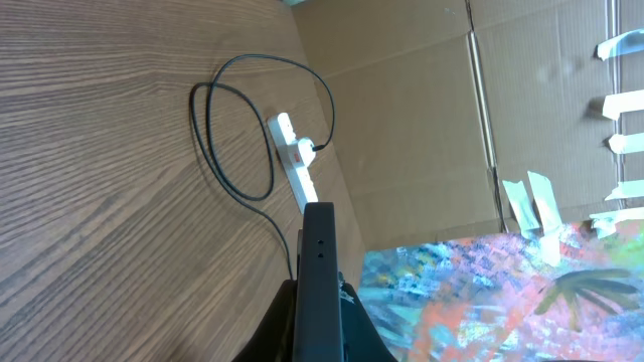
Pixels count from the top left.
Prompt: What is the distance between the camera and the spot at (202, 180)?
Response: roughly 16.1 inches

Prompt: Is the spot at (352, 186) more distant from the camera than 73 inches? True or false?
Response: false

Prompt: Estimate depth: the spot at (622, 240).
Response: roughly 36.8 inches

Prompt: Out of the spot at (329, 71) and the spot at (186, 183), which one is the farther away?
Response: the spot at (329, 71)

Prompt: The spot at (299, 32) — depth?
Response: roughly 36.6 inches

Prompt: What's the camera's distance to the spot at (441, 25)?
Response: roughly 33.4 inches

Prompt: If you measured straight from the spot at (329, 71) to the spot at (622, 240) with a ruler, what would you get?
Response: roughly 38.5 inches

